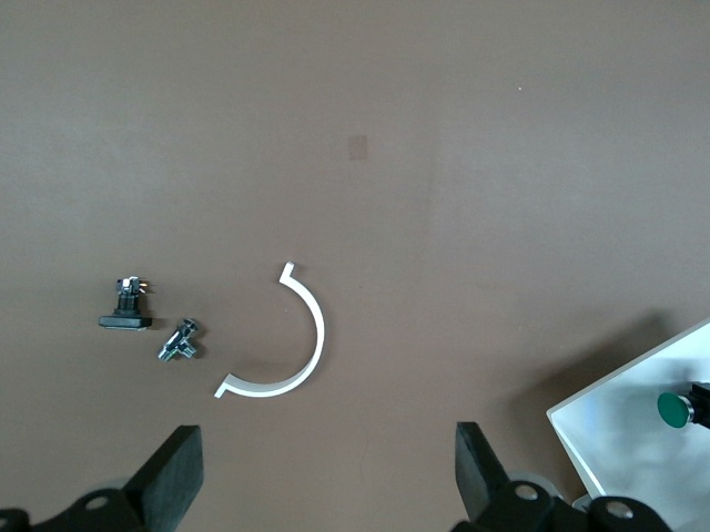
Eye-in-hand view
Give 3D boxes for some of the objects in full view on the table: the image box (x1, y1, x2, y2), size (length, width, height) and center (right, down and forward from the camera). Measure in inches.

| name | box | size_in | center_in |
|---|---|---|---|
| black metal connector | [99, 276, 152, 330] | [2.4, 2.3, 0.9] | [-11.2, 1.8, 21.2] |

